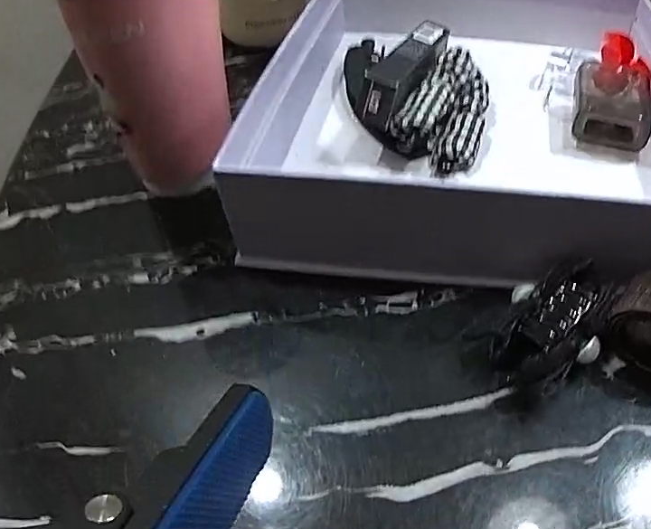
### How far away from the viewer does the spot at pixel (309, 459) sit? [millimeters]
about 204mm

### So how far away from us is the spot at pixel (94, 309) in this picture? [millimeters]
about 264mm

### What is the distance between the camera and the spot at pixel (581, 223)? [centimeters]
about 20.1cm

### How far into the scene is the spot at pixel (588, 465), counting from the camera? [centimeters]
about 18.2cm

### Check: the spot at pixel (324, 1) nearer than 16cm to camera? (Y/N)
N

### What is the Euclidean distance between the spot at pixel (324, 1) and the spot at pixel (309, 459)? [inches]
about 11.1in

